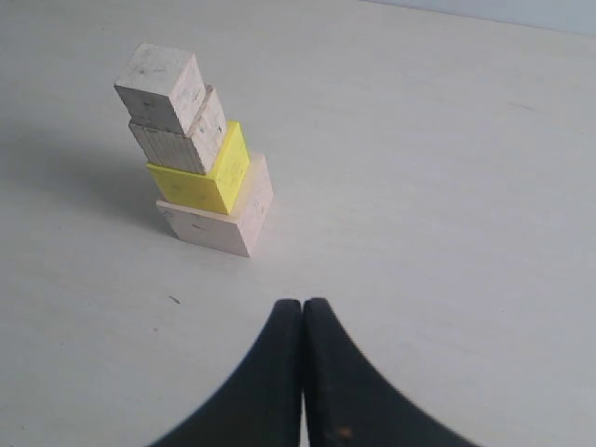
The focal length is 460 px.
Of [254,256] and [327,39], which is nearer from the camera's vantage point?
[254,256]

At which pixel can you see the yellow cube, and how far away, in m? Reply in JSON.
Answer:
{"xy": [199, 181], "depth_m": 0.366}

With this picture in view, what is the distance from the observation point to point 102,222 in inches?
20.17

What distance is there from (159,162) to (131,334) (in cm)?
18.8

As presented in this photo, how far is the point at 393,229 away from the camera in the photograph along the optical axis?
477mm

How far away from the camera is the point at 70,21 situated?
2.266ft

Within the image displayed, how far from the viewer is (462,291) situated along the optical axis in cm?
43.8

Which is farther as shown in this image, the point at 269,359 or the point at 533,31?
the point at 533,31

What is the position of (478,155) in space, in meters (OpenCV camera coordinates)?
(0.202, -0.055, 0.512)

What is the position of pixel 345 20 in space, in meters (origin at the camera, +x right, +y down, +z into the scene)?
(0.069, -0.257, 0.641)

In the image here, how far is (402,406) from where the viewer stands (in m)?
0.071

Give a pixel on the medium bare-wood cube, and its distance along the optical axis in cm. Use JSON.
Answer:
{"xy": [176, 142], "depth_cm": 32.7}

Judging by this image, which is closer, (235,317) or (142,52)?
(142,52)

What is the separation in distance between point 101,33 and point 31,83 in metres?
0.121

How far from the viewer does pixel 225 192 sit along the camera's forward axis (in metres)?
0.387

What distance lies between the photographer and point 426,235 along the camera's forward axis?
470 mm

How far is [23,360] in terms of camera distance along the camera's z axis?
0.443m

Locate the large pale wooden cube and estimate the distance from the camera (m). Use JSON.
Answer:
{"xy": [219, 224], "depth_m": 0.420}

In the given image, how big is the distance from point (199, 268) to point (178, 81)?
0.234m

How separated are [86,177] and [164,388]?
26.9 centimetres
